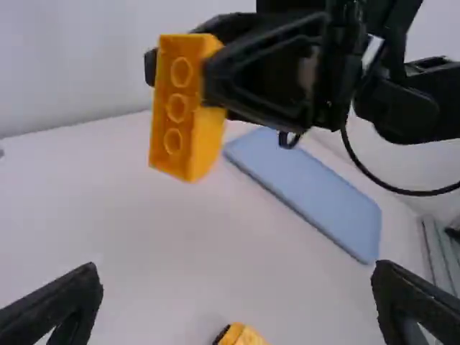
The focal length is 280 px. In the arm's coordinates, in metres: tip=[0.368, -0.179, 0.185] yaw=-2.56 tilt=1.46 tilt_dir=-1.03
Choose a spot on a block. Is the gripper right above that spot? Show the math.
Block: pixel (174, 108)
Going straight down, the gripper lands: below the picture
Gap right in the picture ≈ -0.041 m
Gap up in the picture ≈ 0.053 m
Picture right, in the arm's axes = (cos(yaw), sin(yaw)) = (cos(-2.56), sin(-2.56)) = (-0.836, -0.549)
Picture up, in the arm's axes = (-sin(yaw), cos(yaw)) = (0.549, -0.836)
Move = gap right × picture right + gap up × picture up = -0.041 × (-0.836, -0.549) + 0.053 × (0.549, -0.836) = (0.063, -0.022) m
New position = tip + move = (0.368, -0.179) + (0.063, -0.022) = (0.431, -0.201) m
Distance to move = √(0.063² + (-0.022)²) = 0.067 m
Lined up (within 0.02 m)? 0.067 ≥ 0.02, so no
